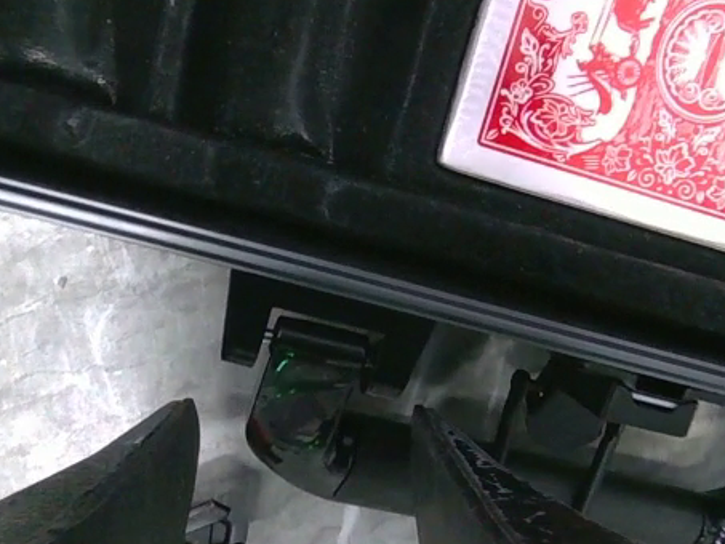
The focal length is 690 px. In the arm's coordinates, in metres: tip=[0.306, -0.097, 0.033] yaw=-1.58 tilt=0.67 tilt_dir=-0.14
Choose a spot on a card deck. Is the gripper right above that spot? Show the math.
Card deck: pixel (693, 79)
Spot straight below the gripper: (302, 419)
Error right in the image ≈ 0.074 m
Error up in the image ≈ 0.070 m
Image right, in the arm's axes = (cos(yaw), sin(yaw)) = (cos(-1.58), sin(-1.58)) = (-0.009, -1.000)
Image up, in the arm's axes = (-sin(yaw), cos(yaw)) = (1.000, -0.009)
Move = error right × image right + error up × image up = 0.074 × (-0.009, -1.000) + 0.070 × (1.000, -0.009) = (0.069, -0.075) m
New position = tip + move = (0.306, -0.097) + (0.069, -0.075) = (0.375, -0.172) m
Length of the move = √(0.069² + (-0.075)²) = 0.102 m
Lined up (within 0.02 m)? 0.102 ≥ 0.02, so no
